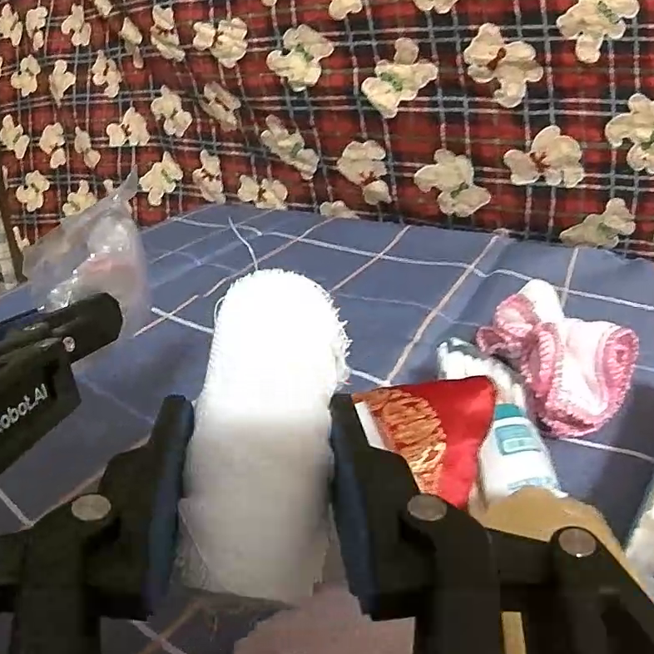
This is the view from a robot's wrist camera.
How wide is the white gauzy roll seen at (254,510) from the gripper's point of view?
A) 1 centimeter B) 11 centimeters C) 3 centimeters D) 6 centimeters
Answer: C)
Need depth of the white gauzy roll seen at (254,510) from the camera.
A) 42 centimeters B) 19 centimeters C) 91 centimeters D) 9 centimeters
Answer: D)
